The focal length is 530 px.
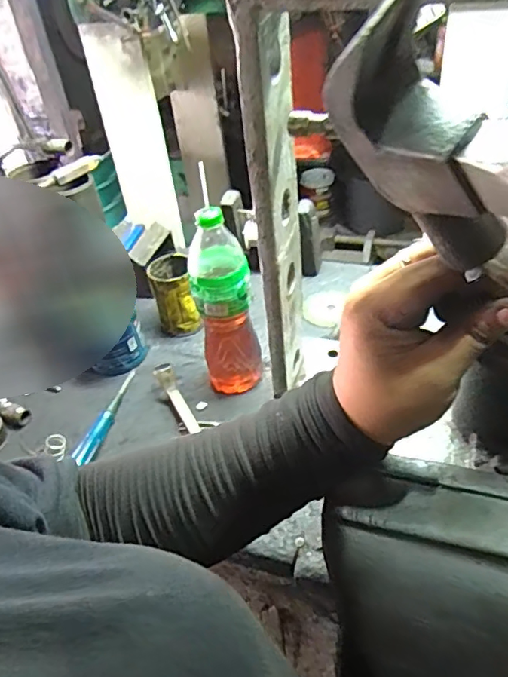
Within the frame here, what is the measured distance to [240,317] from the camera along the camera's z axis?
27.15 inches

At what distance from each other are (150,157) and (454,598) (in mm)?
1276

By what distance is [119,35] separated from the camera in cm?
96.4

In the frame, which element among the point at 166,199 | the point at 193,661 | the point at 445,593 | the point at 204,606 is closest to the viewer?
the point at 193,661

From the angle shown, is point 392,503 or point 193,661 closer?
point 193,661

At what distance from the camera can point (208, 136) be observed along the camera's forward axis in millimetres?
1406

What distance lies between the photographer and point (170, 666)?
0.194m

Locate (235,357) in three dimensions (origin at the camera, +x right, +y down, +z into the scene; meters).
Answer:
(-0.025, 0.026, 0.730)

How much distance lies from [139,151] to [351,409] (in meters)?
1.214

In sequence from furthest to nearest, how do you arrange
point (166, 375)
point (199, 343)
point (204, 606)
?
point (199, 343)
point (166, 375)
point (204, 606)

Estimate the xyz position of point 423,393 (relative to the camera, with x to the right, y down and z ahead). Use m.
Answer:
(0.081, 0.026, 0.255)

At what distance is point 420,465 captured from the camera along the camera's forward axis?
0.320 meters

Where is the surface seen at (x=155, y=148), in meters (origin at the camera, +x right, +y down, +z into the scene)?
(-0.243, -0.471, 1.315)

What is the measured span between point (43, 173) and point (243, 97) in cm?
72.7

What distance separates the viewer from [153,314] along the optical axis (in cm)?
98.4

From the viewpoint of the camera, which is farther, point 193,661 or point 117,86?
point 117,86

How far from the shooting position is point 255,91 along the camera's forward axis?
233mm

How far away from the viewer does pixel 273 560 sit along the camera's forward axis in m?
0.581

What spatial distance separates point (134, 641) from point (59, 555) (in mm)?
53

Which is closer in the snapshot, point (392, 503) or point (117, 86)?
point (392, 503)

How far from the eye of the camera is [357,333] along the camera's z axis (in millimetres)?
254

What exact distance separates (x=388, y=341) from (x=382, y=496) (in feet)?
0.363

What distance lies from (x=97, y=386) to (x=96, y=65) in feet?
2.218
